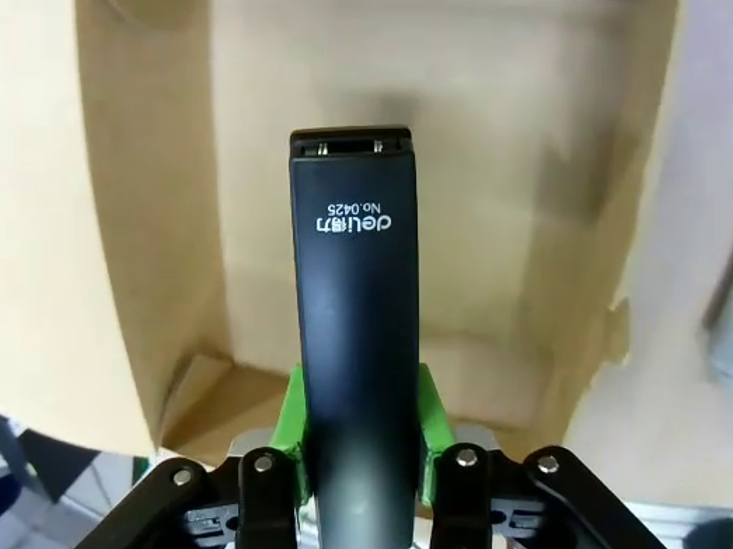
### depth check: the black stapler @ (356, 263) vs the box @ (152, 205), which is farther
the box

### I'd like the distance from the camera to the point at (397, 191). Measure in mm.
approx. 112 millimeters

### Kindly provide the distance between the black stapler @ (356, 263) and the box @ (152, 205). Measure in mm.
approx. 130 millimeters

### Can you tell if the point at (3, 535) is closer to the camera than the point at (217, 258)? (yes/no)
no

